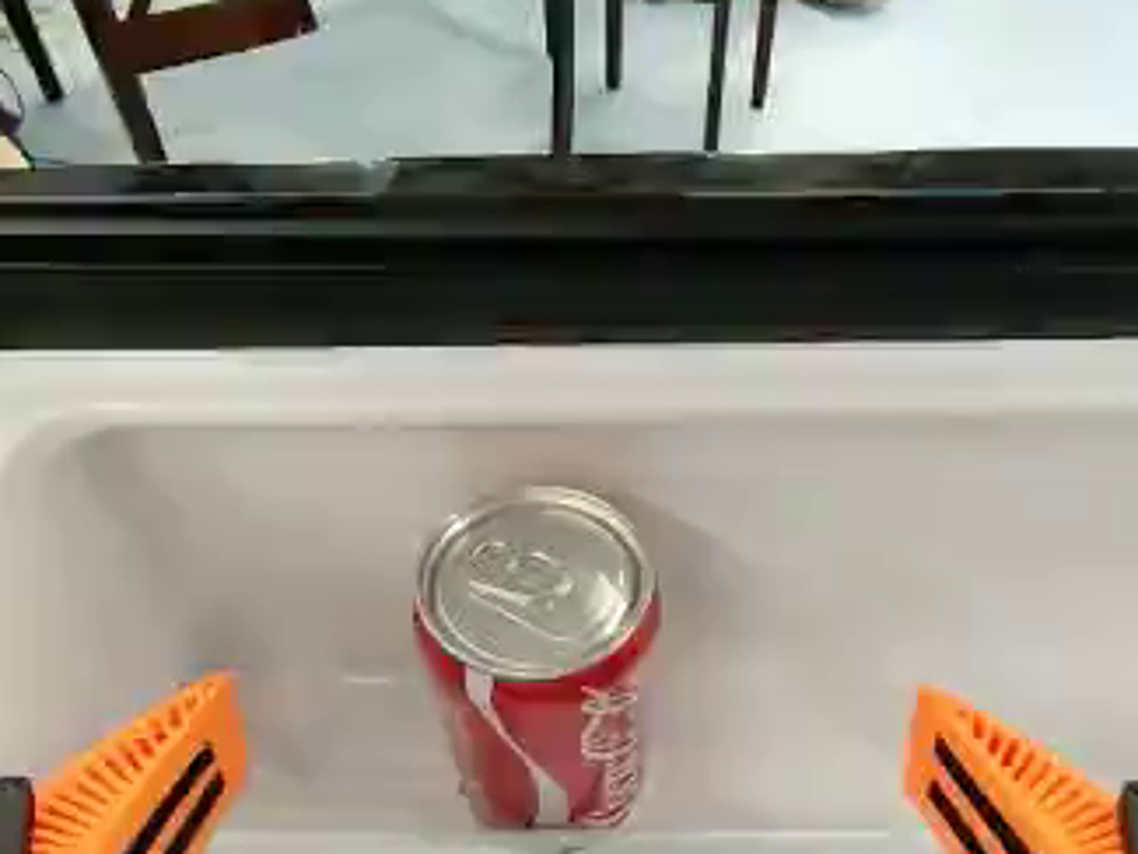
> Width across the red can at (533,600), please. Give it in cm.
4.8 cm wide.
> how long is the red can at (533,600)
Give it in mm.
That's around 89 mm.
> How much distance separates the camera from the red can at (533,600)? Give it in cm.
Its depth is about 18.6 cm.
